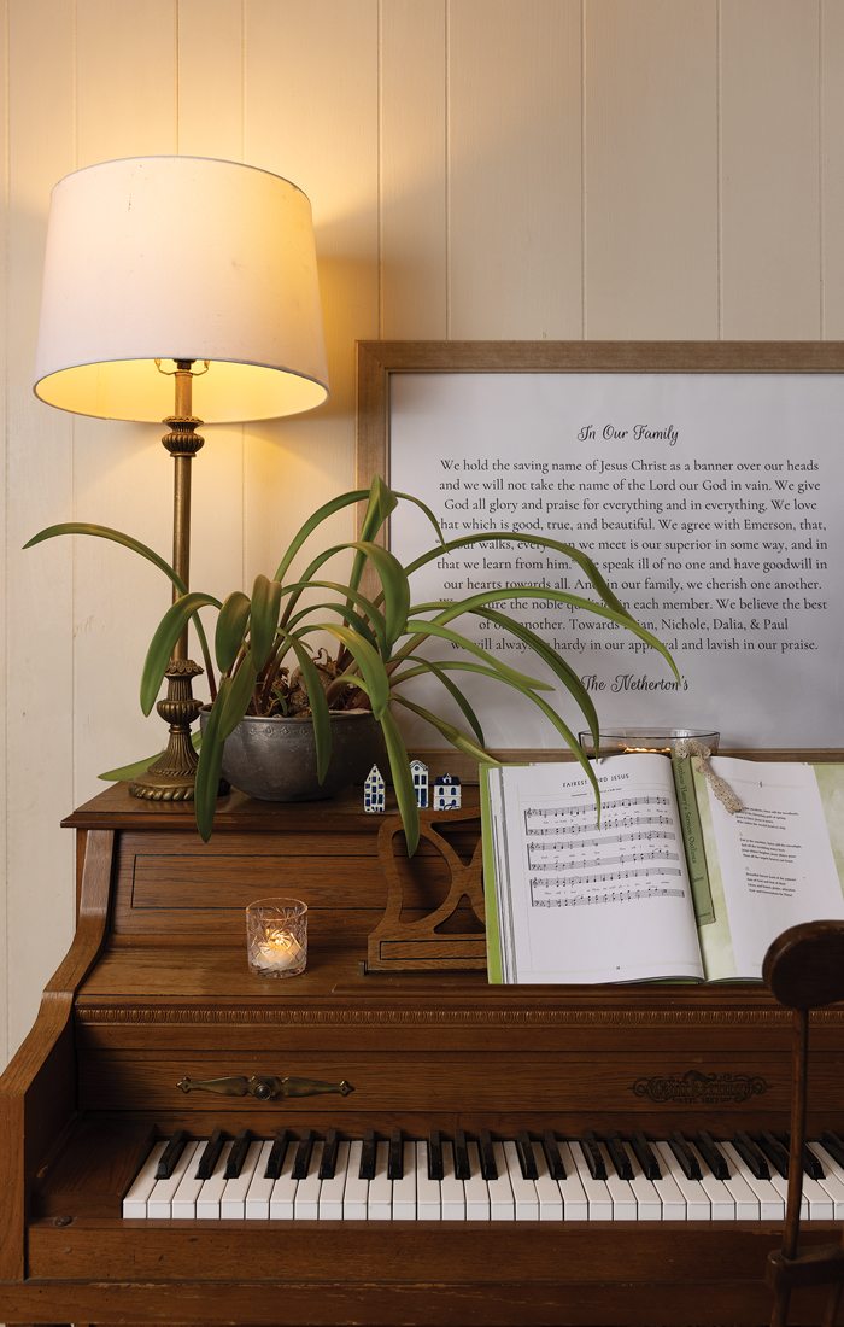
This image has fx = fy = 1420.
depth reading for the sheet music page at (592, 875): 1.4 m.
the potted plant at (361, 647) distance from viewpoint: 1.4 m.
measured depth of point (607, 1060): 1.4 m.
